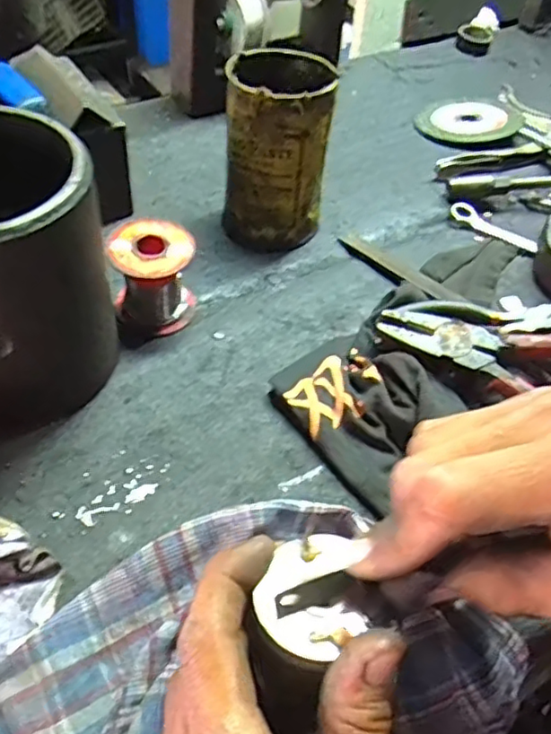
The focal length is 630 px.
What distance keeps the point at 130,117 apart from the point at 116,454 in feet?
1.29

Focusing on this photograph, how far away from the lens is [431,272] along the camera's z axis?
1.549 feet

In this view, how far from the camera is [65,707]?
10.26 inches

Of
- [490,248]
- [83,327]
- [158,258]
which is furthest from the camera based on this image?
[490,248]

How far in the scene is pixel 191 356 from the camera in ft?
1.33

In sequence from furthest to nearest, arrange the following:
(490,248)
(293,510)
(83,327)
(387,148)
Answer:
(387,148), (490,248), (83,327), (293,510)

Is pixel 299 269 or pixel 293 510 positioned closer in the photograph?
pixel 293 510

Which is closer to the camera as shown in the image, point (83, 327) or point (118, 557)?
point (118, 557)

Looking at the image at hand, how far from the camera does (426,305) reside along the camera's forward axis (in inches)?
16.13

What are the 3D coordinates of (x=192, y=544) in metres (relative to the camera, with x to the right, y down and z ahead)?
(-0.040, 0.086, 0.297)

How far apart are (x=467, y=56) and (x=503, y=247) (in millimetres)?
392

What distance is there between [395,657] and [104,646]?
147 mm

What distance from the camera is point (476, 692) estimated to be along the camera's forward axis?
27.7 centimetres

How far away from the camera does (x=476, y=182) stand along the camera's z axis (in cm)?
53.7

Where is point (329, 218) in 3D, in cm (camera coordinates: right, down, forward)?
(4.3, -11.8, 52.3)

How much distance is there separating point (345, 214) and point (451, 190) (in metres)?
0.10

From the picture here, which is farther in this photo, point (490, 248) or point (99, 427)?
point (490, 248)

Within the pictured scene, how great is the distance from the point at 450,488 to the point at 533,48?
0.82 metres

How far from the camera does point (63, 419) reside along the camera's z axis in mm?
367

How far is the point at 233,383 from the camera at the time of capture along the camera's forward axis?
39.7 cm

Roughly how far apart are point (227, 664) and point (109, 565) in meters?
0.14

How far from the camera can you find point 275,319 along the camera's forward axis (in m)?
0.44

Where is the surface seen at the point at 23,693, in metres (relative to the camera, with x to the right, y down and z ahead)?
(-0.109, 0.141, 0.258)
